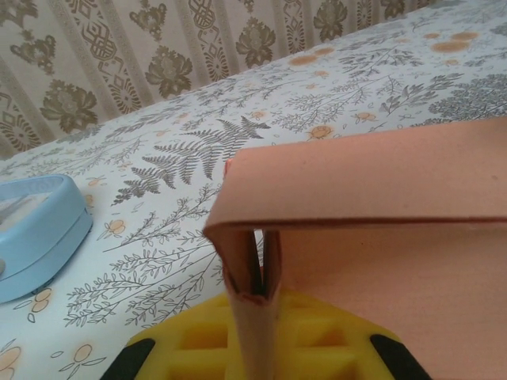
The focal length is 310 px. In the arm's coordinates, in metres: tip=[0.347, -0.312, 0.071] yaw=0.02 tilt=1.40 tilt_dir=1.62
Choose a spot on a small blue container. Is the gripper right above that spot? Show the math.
Small blue container: pixel (44, 217)
Going straight down, the gripper lands at: (262, 303)
Offset right in the image ≈ -0.131 m
Offset up in the image ≈ 0.080 m
Image right, in the arm's axes = (cos(yaw), sin(yaw)) = (cos(0.02), sin(0.02)) = (1.000, 0.020)
Image up, in the arm's axes = (-sin(yaw), cos(yaw)) = (-0.020, 1.000)
Move = offset right * image right + offset up * image up = -0.131 * (1.000, 0.020) + 0.080 * (-0.020, 1.000) = (-0.133, 0.077) m
Target = tip + move = (0.347, -0.312) + (-0.133, 0.077) = (0.214, -0.235) m
Distance to move = sqrt((-0.133)^2 + 0.077^2) = 0.154 m
Lined up (within 0.02 m)? 0.154 >= 0.02, so no
